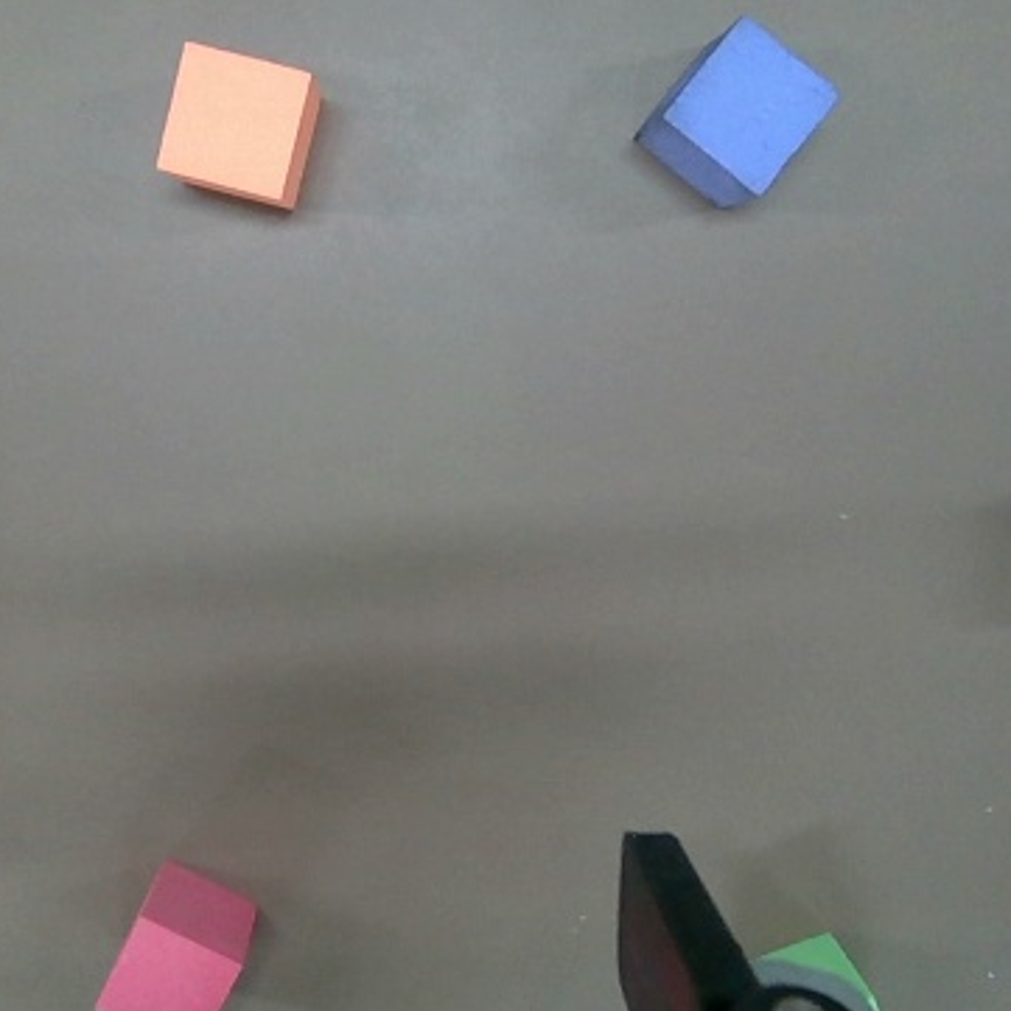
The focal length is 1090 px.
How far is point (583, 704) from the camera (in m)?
0.589
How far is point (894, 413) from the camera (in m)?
0.567
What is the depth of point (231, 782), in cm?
59.9
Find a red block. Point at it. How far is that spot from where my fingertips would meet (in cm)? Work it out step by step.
Where the fingertips would meet: pixel (305, 856), depth ≈ 16.4 cm
Red block: pixel (175, 959), depth ≈ 55.2 cm
Forward = object depth − fingertip depth = 55.2 − 16.4 = 38.8 cm
Right of the fingertips ≈ -9.1 cm
Down from the fingertips ≈ 20.0 cm
Distance = √(forward² + right² + down²) = √(38.8² + (-9.1)² + 20.0²) = 44.6 cm
